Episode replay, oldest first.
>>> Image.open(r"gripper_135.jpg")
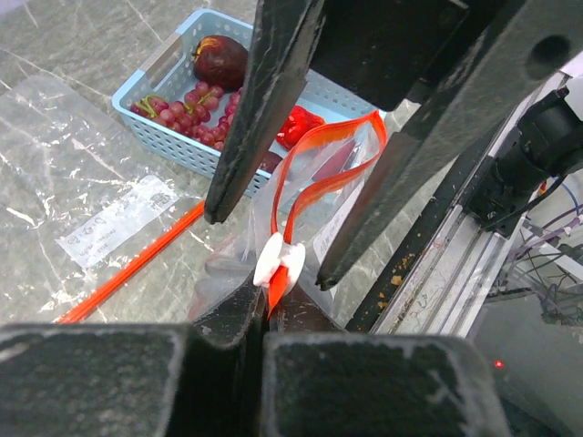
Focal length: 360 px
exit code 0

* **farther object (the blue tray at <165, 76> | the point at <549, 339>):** point at <549, 339>
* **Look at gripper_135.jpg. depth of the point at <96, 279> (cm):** 40.0
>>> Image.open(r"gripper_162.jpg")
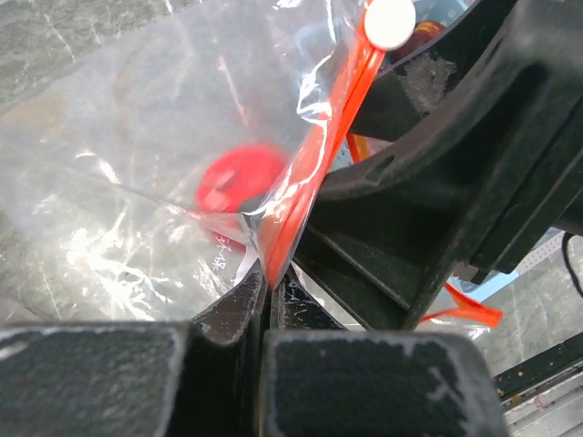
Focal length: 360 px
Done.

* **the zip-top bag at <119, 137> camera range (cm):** 36.3
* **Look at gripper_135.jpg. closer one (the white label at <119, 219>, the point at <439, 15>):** point at <439, 15>
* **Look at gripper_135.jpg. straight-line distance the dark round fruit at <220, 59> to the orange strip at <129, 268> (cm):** 29.3
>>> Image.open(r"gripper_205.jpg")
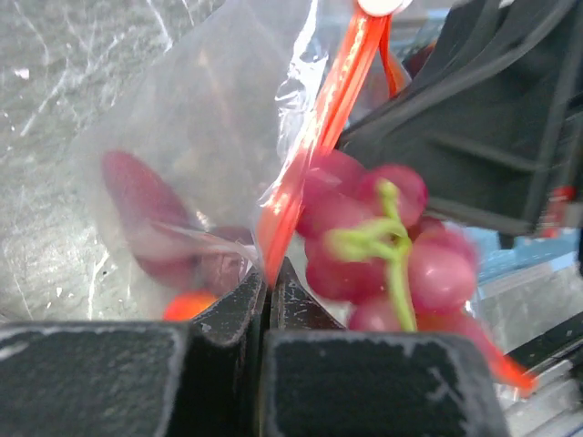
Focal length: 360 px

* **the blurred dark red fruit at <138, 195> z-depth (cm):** 33.0
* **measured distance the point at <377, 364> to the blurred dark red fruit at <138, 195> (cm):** 33.6
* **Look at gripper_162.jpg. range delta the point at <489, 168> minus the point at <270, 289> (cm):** -2.9
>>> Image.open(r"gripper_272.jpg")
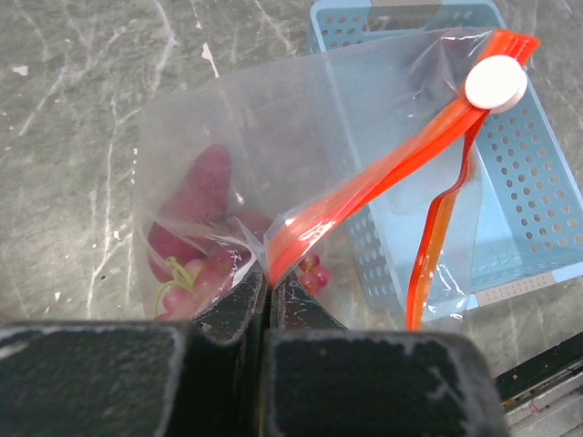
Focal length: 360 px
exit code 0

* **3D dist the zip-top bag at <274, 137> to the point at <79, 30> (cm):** 22.6
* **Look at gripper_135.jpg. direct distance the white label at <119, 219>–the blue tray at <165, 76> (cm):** 19.7
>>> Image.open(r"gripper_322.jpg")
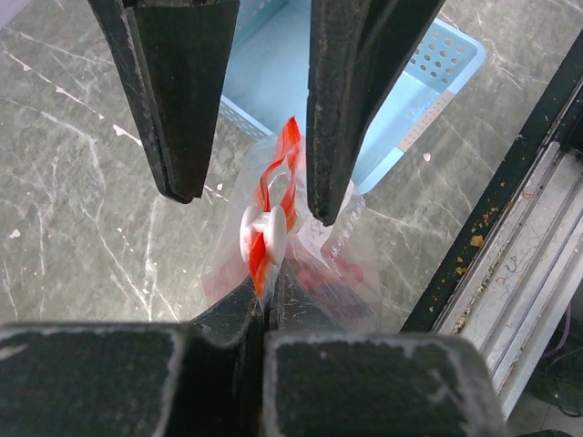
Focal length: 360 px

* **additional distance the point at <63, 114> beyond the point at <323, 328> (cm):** 39.5
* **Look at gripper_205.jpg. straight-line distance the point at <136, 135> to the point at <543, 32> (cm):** 33.6
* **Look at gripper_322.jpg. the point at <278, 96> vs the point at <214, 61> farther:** point at <278, 96>
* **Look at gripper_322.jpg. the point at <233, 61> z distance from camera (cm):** 47.1
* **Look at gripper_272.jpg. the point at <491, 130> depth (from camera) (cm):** 39.9
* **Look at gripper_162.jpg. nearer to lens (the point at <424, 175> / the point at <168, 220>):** point at <424, 175>
